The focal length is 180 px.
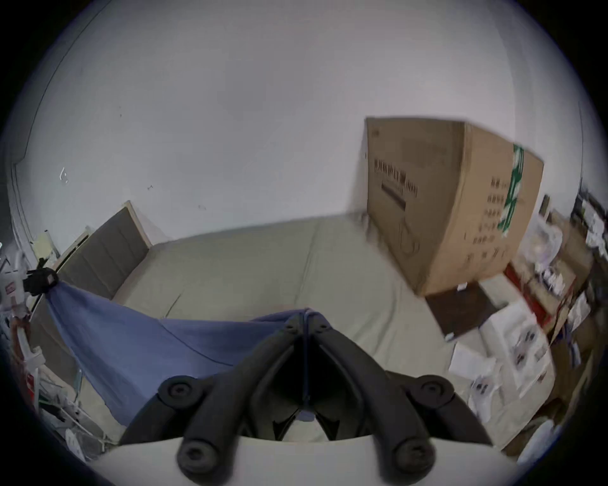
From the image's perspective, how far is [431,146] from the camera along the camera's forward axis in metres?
0.326

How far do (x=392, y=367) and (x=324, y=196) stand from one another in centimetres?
81.0

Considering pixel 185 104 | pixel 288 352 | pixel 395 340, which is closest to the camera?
pixel 288 352

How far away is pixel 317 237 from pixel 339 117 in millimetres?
577

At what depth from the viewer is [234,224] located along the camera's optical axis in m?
0.987

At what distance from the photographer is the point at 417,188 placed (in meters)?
0.436

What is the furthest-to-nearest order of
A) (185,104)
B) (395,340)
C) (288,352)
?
(185,104), (395,340), (288,352)

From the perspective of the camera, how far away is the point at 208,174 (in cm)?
81.5

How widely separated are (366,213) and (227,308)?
0.822 meters

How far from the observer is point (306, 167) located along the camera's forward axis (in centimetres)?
83.3

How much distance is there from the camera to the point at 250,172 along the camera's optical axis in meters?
0.831

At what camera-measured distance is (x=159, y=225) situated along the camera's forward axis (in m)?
0.958

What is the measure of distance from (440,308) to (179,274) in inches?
41.65

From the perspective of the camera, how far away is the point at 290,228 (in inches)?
35.72

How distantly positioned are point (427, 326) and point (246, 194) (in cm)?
95.9

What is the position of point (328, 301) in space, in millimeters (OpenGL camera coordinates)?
(76, -176, -530)

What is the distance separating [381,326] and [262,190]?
2.636ft

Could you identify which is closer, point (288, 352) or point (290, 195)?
point (288, 352)

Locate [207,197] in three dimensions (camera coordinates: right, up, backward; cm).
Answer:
(-53.5, 25.3, -89.0)

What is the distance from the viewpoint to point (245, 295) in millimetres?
584

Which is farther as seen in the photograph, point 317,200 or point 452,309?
point 317,200

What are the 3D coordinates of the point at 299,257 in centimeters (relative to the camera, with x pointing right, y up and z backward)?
(-1.9, -5.7, -71.5)

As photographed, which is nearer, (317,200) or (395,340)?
(395,340)
